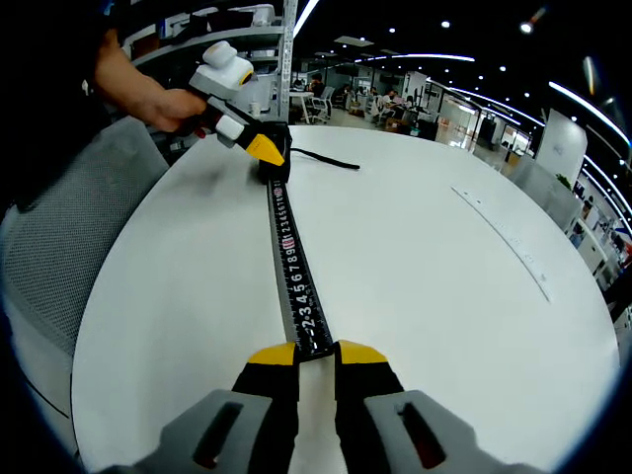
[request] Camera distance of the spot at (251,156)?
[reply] around 37.3 cm
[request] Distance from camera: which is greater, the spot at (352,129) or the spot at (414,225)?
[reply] the spot at (352,129)
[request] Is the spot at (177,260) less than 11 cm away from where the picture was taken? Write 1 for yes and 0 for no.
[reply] 0
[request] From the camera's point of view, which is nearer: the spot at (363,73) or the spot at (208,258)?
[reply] the spot at (208,258)
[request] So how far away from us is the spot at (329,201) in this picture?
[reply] around 26.3 cm
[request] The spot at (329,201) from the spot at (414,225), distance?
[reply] around 11.2 cm
